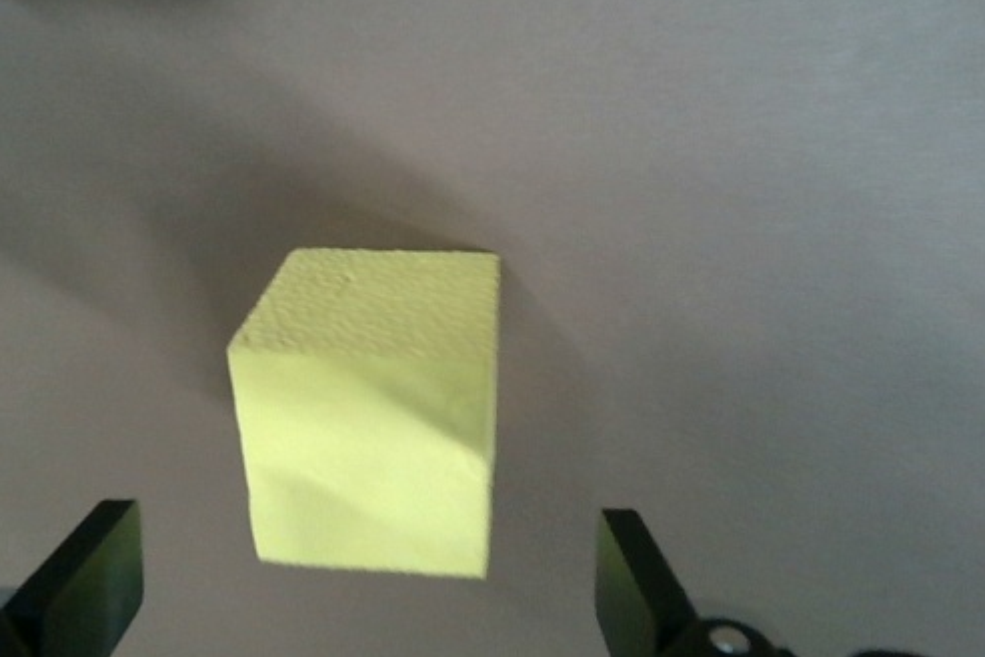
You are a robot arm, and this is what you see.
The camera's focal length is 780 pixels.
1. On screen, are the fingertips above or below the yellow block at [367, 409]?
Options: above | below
below
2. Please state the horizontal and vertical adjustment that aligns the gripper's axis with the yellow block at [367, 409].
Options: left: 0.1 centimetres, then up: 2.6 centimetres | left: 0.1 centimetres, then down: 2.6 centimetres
left: 0.1 centimetres, then up: 2.6 centimetres
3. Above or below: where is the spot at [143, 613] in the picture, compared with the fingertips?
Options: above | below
below
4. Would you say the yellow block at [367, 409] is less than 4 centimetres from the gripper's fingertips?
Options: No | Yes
Yes
